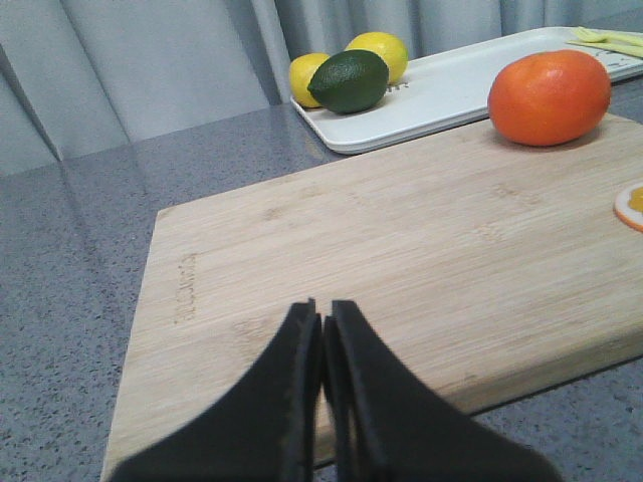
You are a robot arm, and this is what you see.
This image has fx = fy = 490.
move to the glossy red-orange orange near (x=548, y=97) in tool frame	right by 13.8 centimeters, up by 3.6 centimeters, forward by 20.5 centimeters
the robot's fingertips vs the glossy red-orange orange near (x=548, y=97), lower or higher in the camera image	lower
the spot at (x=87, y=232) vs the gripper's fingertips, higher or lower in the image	higher
